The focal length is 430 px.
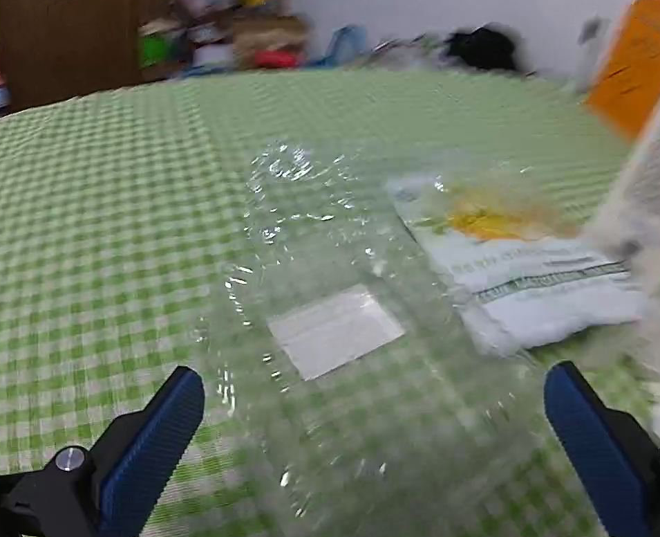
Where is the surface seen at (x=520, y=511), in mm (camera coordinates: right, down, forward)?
(79, 106, 148)

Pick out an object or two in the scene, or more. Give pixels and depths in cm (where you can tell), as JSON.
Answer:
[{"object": "crumpled clear plastic bag", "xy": [335, 309]}, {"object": "green checked tablecloth", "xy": [31, 268], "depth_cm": 21.2}]

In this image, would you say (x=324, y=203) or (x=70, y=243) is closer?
(x=70, y=243)

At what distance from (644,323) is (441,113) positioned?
0.309m

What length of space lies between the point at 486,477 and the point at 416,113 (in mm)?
356

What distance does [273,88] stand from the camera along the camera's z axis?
1.367ft

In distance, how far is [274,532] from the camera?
0.139 metres

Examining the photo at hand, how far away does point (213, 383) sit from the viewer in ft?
0.600

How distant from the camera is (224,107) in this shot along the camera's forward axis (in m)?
0.375

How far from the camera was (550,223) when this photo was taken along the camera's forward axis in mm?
300

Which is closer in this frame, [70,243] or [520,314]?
[520,314]

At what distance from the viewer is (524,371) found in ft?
0.665

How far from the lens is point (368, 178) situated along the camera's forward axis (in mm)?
313

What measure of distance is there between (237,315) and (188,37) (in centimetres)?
234.4

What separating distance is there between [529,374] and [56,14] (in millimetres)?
1087

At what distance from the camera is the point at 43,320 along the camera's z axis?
0.622 ft

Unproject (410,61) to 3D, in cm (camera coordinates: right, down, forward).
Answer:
(16.3, -43.4, 80.5)

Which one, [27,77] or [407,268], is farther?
[27,77]
